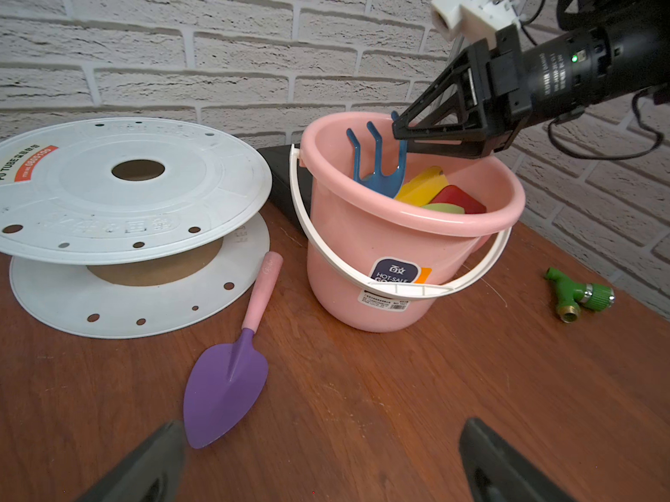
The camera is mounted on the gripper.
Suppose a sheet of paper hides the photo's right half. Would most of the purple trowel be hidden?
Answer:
no
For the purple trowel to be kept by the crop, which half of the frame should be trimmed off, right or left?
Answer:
right
